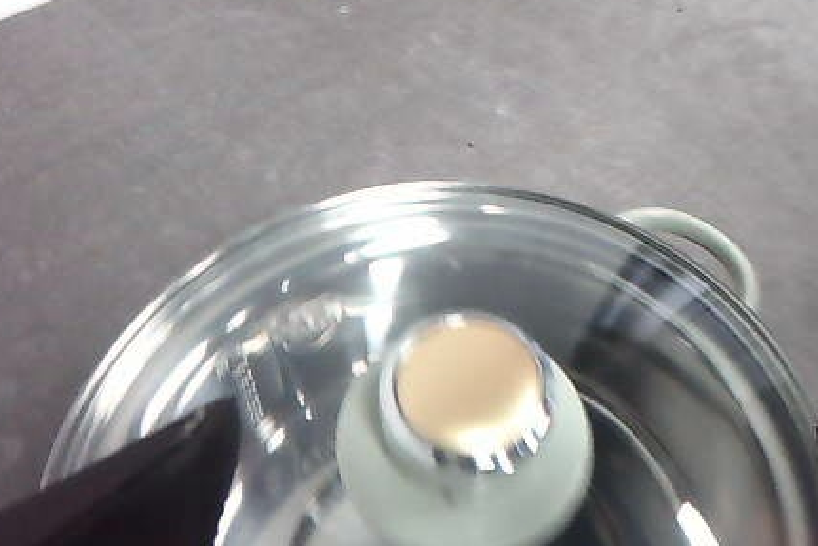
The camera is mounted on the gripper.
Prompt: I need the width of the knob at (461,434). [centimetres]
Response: Best guess: 6.7cm.

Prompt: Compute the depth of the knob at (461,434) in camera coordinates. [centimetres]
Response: It's 22.2cm away.

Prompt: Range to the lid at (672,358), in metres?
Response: About 0.336m.

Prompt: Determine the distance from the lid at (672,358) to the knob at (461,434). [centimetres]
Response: Best guess: 13.5cm.

